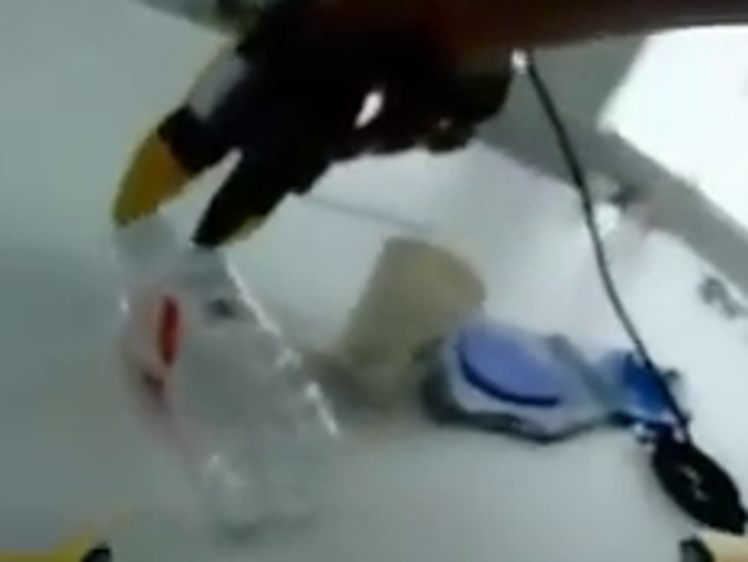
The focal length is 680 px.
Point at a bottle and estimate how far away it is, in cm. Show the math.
Position in the image: (252, 415)
Endpoints: (161, 401), (286, 341)
Apparent size = √((286 - 161)² + (401 - 341)²) = 139 px
Real size ≈ 6.0 cm
Depth = focal length · real size / apparent size = 680 · 6.0 / 139 = 29.4 cm
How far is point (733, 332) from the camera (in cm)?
123.3
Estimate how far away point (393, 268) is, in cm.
37.7
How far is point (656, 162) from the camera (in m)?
2.762
